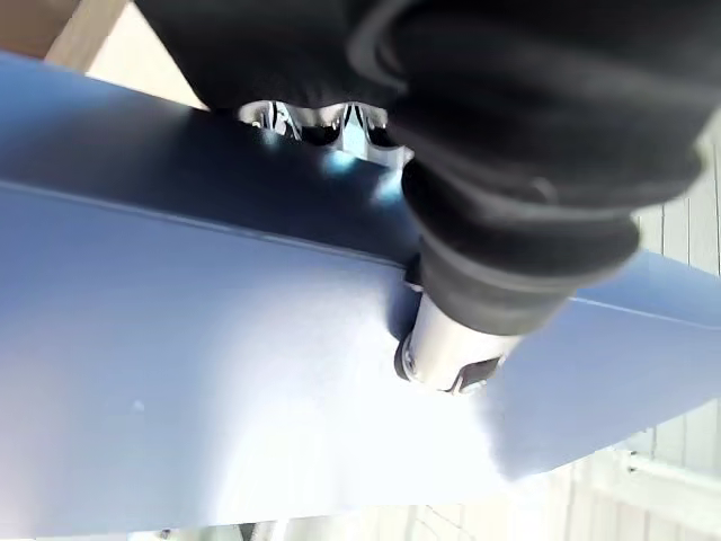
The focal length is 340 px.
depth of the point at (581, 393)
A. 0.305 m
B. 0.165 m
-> B
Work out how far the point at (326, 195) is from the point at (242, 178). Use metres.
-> 0.022 m
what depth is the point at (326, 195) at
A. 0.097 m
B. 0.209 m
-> A
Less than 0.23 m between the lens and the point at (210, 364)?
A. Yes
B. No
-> A
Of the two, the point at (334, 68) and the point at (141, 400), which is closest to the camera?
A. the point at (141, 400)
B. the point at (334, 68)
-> B
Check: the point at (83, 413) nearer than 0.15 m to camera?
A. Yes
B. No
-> A
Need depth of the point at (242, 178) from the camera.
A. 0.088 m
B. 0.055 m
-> A
